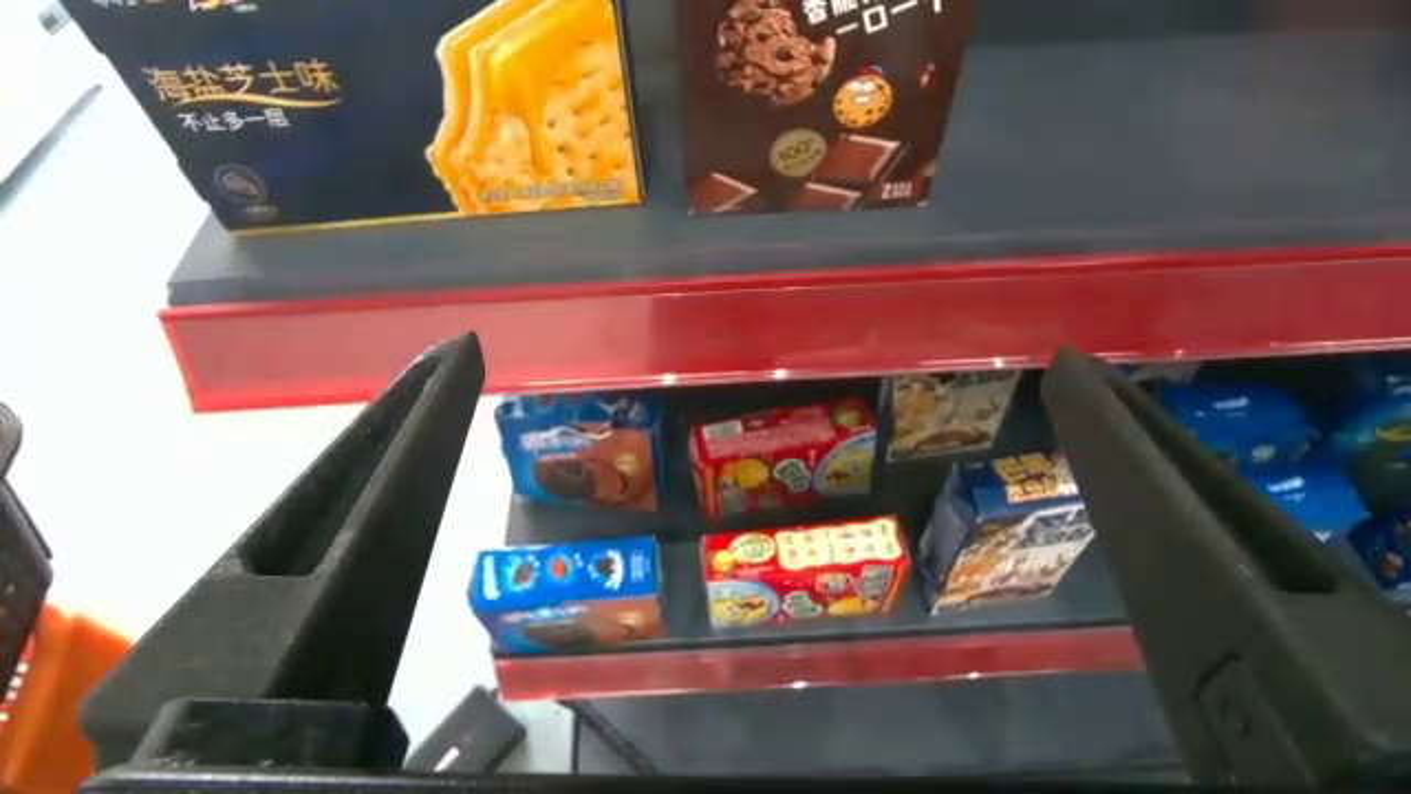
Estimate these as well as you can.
true length of the cracker box at <825, 570>: 0.152 m
the cookie box at <565, 596> longest dimension: 0.135 m
the cookie box at <565, 596>–the cracker box at <825, 570> distance: 0.193 m
